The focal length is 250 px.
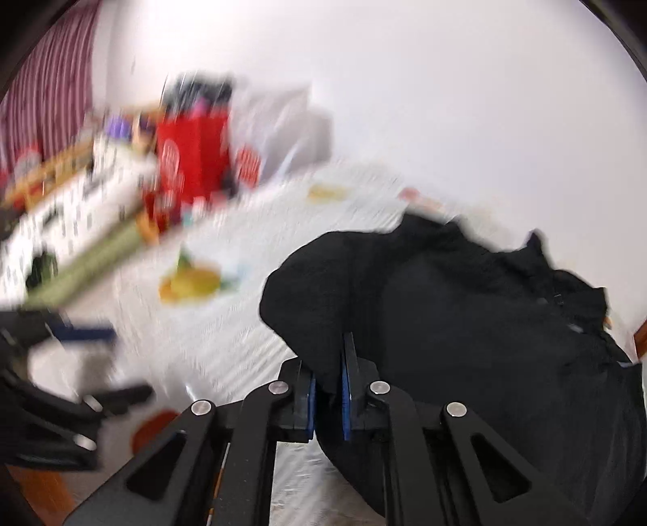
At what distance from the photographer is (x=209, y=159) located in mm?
510

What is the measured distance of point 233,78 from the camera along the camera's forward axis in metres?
0.46

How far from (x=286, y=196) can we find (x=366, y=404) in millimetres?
335

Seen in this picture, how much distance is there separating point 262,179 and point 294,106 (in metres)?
0.18

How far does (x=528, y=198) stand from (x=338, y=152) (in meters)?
0.41

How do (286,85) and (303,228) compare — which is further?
(286,85)

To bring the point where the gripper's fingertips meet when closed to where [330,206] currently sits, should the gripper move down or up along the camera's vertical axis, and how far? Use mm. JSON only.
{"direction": "up", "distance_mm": 133}

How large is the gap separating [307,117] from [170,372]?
52.5cm

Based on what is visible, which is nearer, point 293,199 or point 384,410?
point 384,410

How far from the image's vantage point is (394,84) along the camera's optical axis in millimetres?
364

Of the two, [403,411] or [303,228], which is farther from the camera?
[303,228]

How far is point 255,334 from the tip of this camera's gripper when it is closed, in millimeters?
83

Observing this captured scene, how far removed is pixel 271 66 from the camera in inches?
16.43

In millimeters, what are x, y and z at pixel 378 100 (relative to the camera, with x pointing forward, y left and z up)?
(395, -102, 334)

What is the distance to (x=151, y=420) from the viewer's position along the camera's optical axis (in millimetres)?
117

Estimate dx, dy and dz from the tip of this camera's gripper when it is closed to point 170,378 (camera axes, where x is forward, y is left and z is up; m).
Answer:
(0.014, 0.113, -0.040)

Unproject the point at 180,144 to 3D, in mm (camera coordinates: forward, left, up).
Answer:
(462, 340, 303)

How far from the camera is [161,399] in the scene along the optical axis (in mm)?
130

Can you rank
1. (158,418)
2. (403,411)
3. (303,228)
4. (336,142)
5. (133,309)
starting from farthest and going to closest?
1. (336,142)
2. (303,228)
3. (133,309)
4. (158,418)
5. (403,411)

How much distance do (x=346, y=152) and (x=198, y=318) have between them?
440 millimetres

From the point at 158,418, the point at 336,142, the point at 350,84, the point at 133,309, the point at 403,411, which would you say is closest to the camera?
the point at 403,411

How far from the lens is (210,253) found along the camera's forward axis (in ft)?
0.81

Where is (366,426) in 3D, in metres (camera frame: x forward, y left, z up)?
(0.065, -0.012, -0.046)

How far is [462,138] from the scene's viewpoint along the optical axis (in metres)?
0.37

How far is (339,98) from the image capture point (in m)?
0.42

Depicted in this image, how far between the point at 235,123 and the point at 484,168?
538 mm

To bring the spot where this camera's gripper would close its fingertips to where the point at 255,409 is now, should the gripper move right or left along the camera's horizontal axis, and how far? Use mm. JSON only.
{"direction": "left", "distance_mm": 22}
